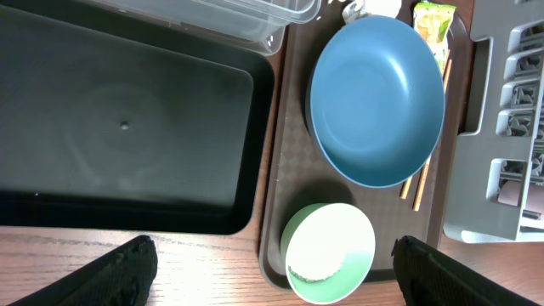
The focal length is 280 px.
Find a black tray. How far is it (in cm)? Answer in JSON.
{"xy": [137, 100], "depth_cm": 27.3}
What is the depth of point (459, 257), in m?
0.467
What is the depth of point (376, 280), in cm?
39.5
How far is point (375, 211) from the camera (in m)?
0.392
